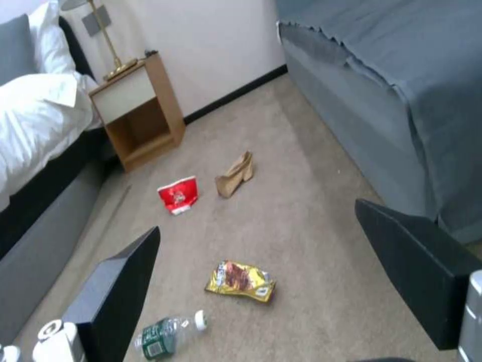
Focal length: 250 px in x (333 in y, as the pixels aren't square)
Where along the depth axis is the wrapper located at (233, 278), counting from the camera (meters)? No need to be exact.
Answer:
0.63
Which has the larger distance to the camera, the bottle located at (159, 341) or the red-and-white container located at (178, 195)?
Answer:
red-and-white container
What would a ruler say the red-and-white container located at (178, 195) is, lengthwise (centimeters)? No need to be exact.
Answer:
14
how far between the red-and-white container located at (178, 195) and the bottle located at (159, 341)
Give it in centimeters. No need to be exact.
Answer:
51
